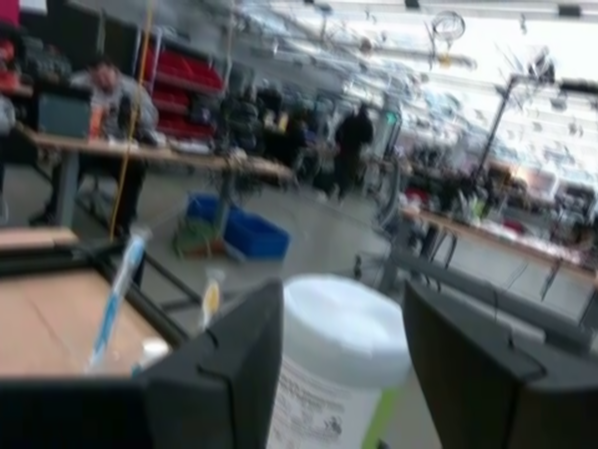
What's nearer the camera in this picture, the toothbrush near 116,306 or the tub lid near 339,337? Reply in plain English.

The closer one is the tub lid.

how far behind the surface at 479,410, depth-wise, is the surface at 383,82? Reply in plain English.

It's 4.9 m farther away.

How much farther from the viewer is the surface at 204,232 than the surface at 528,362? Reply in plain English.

My estimate is 3.1 m.

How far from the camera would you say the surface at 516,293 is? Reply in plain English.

Maybe 2.5 m.

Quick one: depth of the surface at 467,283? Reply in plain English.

It's roughly 2.5 m from the lens.

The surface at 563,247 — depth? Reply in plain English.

2.5 m or so.

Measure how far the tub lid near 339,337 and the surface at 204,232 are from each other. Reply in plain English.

Estimated: 3.0 m.

